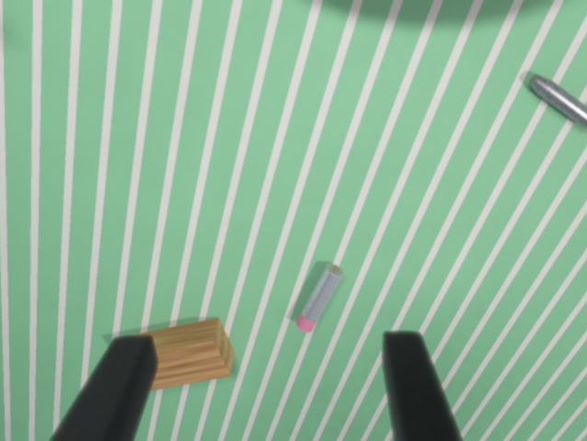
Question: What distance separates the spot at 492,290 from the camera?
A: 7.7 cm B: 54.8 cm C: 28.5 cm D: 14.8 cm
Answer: C: 28.5 cm

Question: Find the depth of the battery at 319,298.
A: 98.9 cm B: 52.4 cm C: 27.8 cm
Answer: C: 27.8 cm

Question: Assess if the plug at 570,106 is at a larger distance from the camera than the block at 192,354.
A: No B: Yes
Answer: A: No

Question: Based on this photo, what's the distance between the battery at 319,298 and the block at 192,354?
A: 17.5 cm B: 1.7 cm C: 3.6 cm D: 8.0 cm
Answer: D: 8.0 cm

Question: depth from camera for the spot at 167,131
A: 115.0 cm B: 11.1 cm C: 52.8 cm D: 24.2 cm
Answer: D: 24.2 cm

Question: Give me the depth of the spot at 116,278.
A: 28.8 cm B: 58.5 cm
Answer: A: 28.8 cm

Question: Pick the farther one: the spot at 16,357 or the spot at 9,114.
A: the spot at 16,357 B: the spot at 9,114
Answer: A: the spot at 16,357

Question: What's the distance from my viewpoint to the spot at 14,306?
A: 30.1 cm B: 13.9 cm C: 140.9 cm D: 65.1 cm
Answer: A: 30.1 cm

